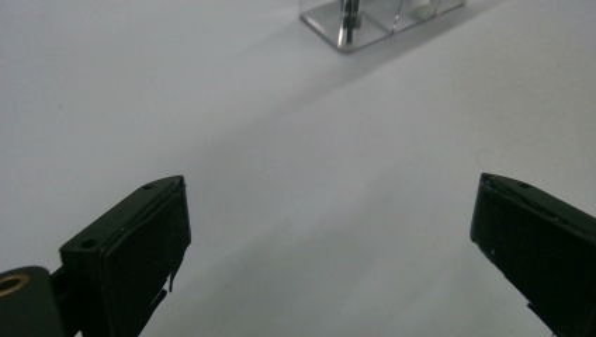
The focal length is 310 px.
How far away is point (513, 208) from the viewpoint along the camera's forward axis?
0.248 feet

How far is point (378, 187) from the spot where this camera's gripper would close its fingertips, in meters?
0.046

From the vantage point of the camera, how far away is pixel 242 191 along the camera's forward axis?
14.7 cm

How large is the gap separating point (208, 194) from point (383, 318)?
0.305 feet

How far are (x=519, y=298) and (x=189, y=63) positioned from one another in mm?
215

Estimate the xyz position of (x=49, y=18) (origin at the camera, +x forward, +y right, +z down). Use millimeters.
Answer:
(226, -186, -112)

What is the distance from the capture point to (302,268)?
12.7cm

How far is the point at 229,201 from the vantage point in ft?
0.474

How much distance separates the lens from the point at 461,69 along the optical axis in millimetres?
198

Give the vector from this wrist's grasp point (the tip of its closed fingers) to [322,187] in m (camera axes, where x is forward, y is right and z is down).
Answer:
(0.035, 0.002, 0.002)

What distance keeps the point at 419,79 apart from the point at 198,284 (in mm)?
171

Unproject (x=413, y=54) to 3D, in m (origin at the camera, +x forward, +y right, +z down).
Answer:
(0.206, 0.078, -0.078)

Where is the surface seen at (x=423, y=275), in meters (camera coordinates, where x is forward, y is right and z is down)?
(0.126, 0.052, 0.044)

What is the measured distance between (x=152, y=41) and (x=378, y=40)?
159 millimetres

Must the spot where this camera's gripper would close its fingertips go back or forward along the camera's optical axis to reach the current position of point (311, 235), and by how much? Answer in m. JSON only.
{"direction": "forward", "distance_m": 0.022}

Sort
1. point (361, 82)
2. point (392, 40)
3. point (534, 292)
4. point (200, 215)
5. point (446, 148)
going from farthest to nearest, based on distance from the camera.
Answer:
point (392, 40) > point (361, 82) > point (446, 148) > point (200, 215) > point (534, 292)

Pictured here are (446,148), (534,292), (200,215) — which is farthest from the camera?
(446,148)

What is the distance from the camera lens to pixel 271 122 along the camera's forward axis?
17.1 centimetres

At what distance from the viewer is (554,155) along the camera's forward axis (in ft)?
0.525

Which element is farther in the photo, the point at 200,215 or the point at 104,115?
the point at 104,115

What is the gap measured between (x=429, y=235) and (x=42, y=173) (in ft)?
0.623

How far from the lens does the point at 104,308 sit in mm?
57

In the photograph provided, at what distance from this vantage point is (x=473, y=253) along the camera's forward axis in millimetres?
131

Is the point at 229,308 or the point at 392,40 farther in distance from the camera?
the point at 392,40

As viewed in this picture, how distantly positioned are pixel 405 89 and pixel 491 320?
129 millimetres

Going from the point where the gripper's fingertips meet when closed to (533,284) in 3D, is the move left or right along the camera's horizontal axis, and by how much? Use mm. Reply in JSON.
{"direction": "right", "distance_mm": 46}

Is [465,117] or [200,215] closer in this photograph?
[200,215]
